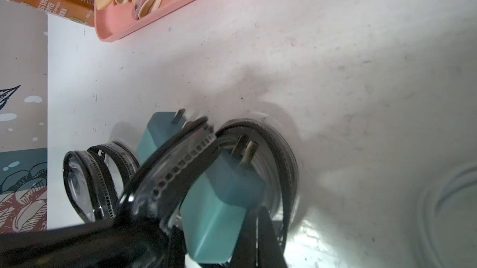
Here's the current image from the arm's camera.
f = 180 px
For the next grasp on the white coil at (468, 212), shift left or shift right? Right
